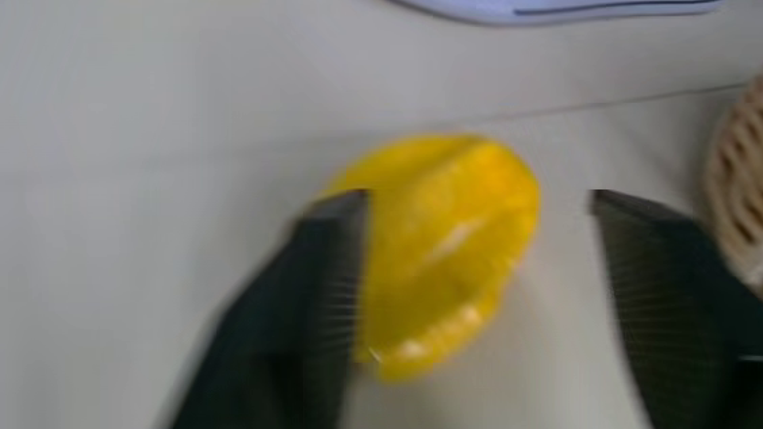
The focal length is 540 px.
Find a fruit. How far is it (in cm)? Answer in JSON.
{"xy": [441, 241], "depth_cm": 16.2}
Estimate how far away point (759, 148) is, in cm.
20.6
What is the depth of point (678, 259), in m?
0.073
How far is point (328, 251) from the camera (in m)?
0.076
